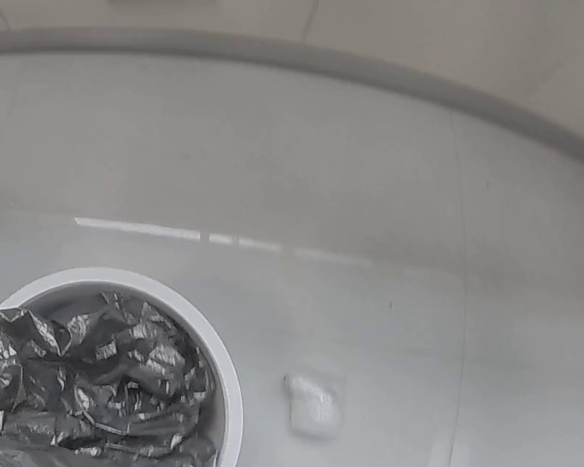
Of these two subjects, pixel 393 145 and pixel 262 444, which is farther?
pixel 393 145

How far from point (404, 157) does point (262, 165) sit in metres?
0.255

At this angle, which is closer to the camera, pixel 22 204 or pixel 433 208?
pixel 22 204

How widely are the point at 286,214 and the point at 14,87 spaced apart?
0.530m

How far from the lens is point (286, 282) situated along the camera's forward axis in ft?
1.841

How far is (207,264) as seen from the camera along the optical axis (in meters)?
0.537

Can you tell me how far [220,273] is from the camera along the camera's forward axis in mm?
538

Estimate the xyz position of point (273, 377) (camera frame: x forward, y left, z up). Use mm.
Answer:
(515, 18, -198)

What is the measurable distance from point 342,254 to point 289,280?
0.312ft

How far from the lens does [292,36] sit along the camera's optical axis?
1.795ft

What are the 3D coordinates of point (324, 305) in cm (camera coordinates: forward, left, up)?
(56.8, -5.0, -10.3)

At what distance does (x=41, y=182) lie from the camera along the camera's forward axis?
50.3 cm

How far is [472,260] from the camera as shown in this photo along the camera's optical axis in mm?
671

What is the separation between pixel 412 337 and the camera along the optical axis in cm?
59.5

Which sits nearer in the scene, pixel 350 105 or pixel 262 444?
pixel 262 444

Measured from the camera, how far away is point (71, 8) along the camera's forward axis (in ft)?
1.466

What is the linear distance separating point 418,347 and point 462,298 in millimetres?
120

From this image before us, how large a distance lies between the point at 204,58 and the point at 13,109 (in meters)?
0.351

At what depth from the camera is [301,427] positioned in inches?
18.68

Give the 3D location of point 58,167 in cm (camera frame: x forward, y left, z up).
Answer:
(51.8, 35.5, 11.7)

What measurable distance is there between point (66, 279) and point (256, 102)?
0.479 meters
